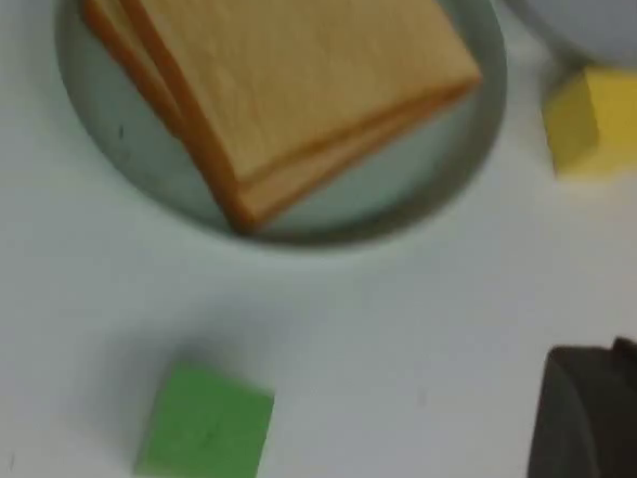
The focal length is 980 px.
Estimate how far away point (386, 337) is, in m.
0.36
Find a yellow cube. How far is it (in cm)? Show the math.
Position in the image: (610, 127)
Endpoints: (597, 68), (619, 171)
Span in the image = √((619 - 597)² + (171 - 68)²) = 105 px
Actual span ≈ 4.1 cm
Distance = focal length · actual span / span in the image = 980 · 4.1 / 105 = 38.3 cm
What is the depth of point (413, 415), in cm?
35.0
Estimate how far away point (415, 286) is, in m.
0.37
